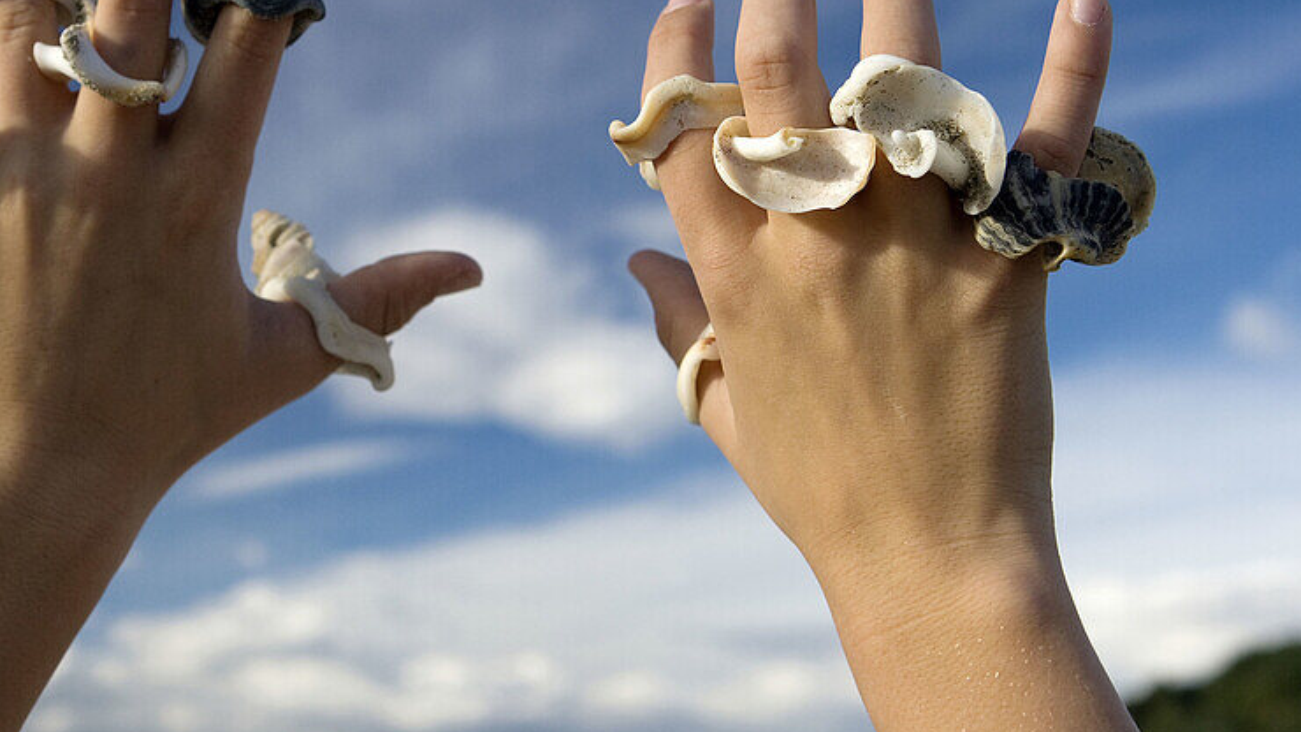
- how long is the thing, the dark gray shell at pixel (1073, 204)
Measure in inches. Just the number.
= 1.7
